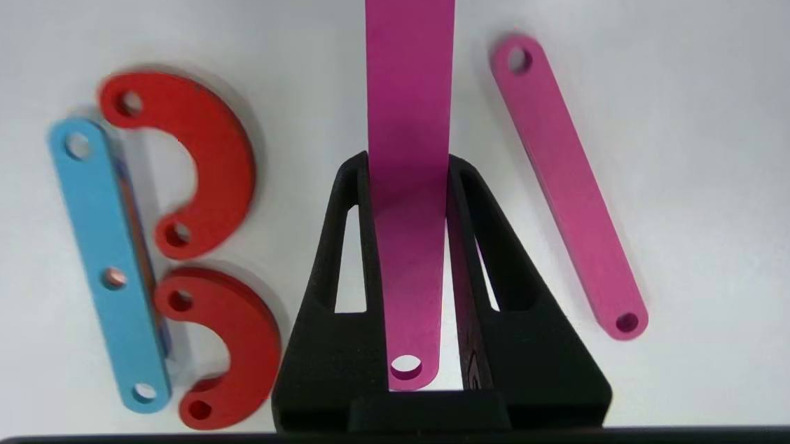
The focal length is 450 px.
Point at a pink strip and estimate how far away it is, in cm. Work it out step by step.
Position in the image: (530, 91)
Endpoints: (547, 197), (594, 178)
Apparent size = √((594 − 547)² + (197 − 178)²) = 51 px
Real size ≈ 1.8 cm
Depth = focal length × real size ÷ apparent size = 450 × 1.8 ÷ 51 = 15.9 cm
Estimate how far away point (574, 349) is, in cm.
7.2
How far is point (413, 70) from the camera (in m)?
0.103
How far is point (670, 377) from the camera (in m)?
0.193
